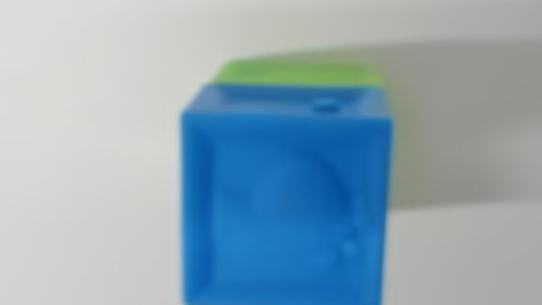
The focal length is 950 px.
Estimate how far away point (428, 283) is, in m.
0.358
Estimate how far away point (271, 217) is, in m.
0.248
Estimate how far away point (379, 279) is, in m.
0.250
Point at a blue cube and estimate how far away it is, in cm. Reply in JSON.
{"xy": [285, 160], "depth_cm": 24.4}
